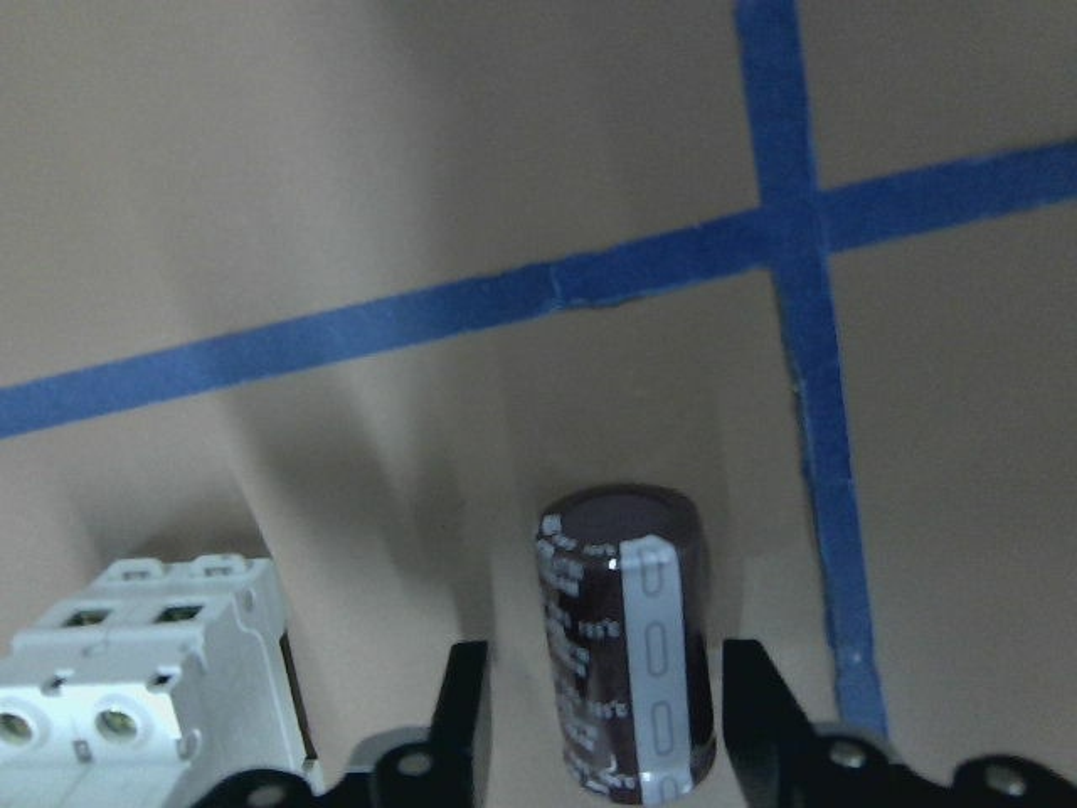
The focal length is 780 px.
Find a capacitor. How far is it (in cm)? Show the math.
Pixel: (618, 547)
Opposite edges: (551, 654), (703, 636)
Size in the image = sqrt((703 - 551)^2 + (654 - 636)^2) = 153 px
Actual size ≈ 2.7 cm
Distance from the camera = focal length * actual size / size in the image = 780 * 2.7 / 153 = 13.8 cm
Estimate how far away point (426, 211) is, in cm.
14.0
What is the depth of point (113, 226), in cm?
14.4
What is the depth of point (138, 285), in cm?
14.7
